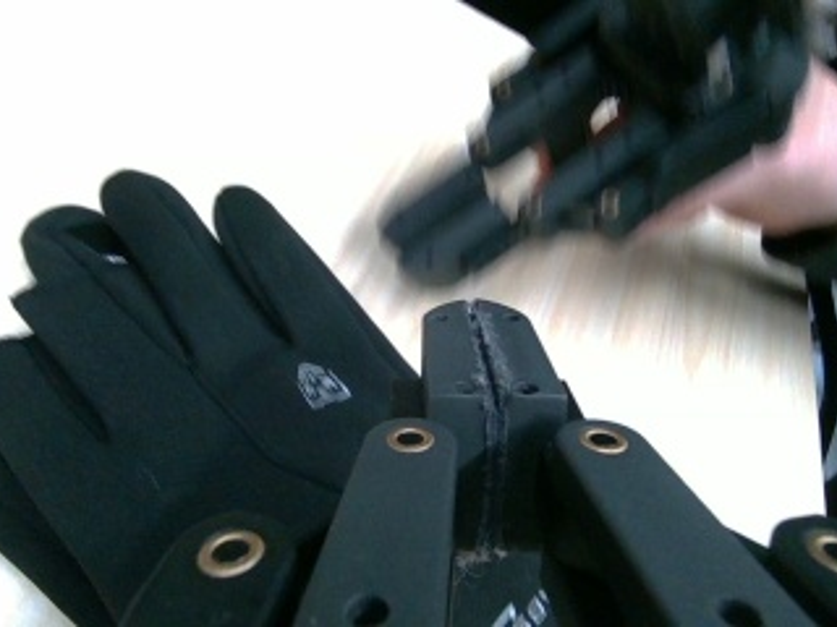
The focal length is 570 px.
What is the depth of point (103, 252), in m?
0.188
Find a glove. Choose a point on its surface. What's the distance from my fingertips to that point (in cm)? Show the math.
Where the fingertips would meet: at (469, 351), depth ~ 11.4 cm
Glove: at (184, 406), depth ~ 16.7 cm
Ahead = object depth - fingertip depth = 16.7 - 11.4 = 5.3 cm
Right of the fingertips ~ -8.0 cm
Down from the fingertips ~ 2.0 cm
Straight-line distance = sqrt(ahead**2 + right**2 + down**2) = sqrt(5.3**2 + (-8.0)**2 + 2.0**2) = 9.8 cm
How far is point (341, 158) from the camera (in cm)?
25.2
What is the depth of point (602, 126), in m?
0.204
